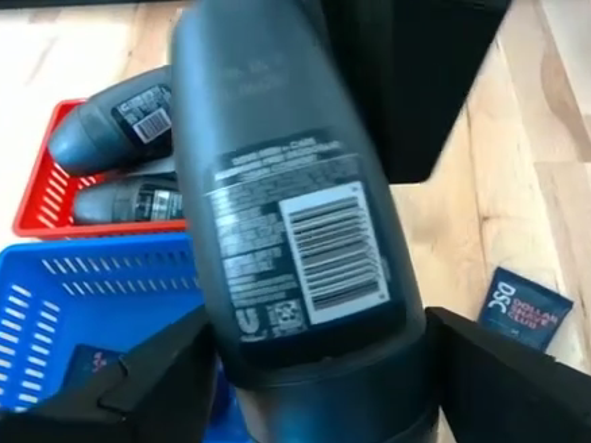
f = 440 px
How far do the arm's fingertips sit from the grey bottle at (286, 257)?
[1] 1.5 cm
[2] 2.4 cm
[3] 3.7 cm

3

Would moving the gripper 5 cm in its pointing direction leave it still before the blue basket at (37, 331)?
[1] Yes
[2] No

1

Lining up with the blue basket at (37, 331) — what's the left/right and up/down move for the gripper?
[1] 15.2 cm to the left, 7.5 cm down
[2] 15.2 cm to the right, 7.5 cm down
[3] 15.2 cm to the right, 7.5 cm up
[4] 15.2 cm to the left, 7.5 cm up

1

